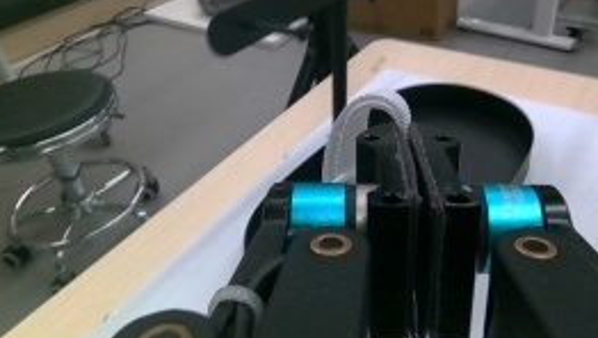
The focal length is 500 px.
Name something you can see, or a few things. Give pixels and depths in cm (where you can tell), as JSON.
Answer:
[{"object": "black oval tray", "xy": [489, 126], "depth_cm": 45.9}, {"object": "pinched strap", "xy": [364, 117]}]

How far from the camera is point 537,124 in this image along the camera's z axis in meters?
0.461

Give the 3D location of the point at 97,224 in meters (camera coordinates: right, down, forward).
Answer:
(-0.516, 0.142, 1.357)

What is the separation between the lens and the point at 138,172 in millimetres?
1382

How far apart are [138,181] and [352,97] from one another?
924 millimetres

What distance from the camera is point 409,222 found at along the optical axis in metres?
0.079

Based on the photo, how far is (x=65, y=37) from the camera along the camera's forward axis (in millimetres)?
2502

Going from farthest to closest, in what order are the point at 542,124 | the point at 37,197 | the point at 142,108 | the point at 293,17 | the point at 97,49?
1. the point at 97,49
2. the point at 142,108
3. the point at 37,197
4. the point at 542,124
5. the point at 293,17

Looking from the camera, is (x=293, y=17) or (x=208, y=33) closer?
(x=208, y=33)

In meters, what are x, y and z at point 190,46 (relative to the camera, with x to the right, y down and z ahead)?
(-0.482, -0.555, 2.281)

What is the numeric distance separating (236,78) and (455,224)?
1.952m

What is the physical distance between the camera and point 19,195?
5.178 feet

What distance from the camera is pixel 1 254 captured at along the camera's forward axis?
4.531 feet

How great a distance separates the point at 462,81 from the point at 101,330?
1.480 feet

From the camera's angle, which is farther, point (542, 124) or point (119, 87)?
point (119, 87)

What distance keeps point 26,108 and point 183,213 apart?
0.793 m

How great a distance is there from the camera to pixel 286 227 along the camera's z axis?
8.5 centimetres

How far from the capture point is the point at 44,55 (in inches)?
94.71
